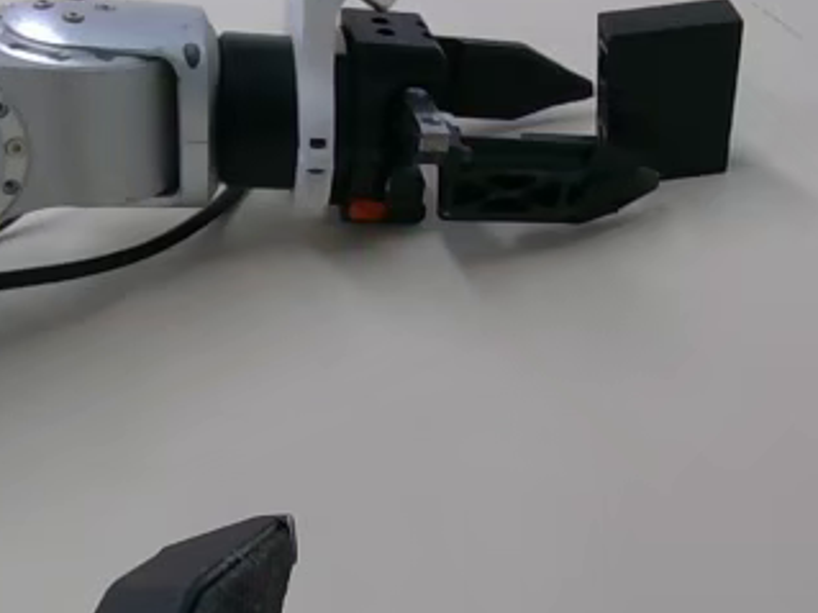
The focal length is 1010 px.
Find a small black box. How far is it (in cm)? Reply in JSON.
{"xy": [667, 57], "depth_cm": 33.7}
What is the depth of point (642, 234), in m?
0.337
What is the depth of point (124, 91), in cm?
30.1
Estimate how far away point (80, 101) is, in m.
0.296
